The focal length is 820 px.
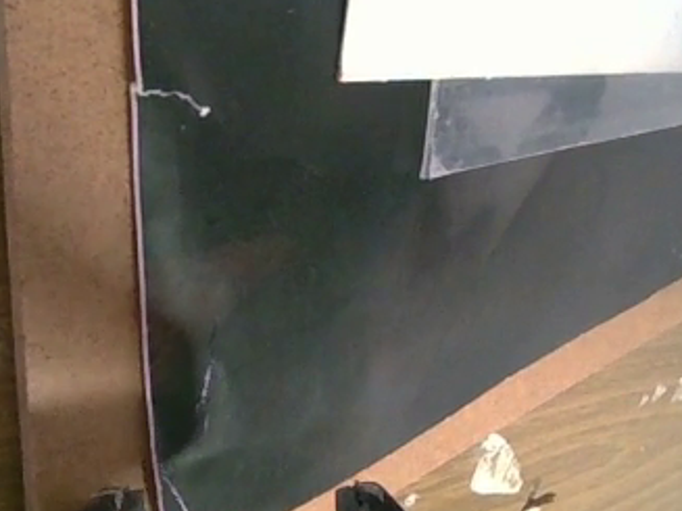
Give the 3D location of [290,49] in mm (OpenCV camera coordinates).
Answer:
(-6, -25, 98)

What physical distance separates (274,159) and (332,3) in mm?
20

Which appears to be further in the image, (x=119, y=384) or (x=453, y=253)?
(x=453, y=253)

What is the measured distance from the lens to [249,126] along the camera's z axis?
0.315 ft

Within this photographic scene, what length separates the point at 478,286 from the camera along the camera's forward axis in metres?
0.148

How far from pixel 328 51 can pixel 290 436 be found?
55mm

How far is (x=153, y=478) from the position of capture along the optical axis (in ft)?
0.331

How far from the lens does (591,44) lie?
15.2 cm

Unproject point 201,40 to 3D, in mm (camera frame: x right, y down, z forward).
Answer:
(-15, -23, 87)

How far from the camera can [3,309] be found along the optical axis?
0.081 metres

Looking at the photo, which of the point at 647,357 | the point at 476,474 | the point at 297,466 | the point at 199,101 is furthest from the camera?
the point at 647,357

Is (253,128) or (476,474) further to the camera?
(476,474)

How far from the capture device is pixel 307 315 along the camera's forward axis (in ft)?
0.377

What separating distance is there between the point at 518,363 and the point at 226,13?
107 millimetres

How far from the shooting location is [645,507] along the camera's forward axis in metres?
0.274

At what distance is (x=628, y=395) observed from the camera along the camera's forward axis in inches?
9.03

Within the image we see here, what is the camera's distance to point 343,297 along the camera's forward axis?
0.120 metres

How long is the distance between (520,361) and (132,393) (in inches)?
3.87

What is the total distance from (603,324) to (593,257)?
0.080 feet

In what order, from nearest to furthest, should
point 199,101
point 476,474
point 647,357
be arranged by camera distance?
point 199,101, point 476,474, point 647,357

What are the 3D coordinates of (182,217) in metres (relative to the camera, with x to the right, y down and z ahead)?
(-0.018, -0.004, 0.092)

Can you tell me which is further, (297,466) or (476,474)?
(476,474)
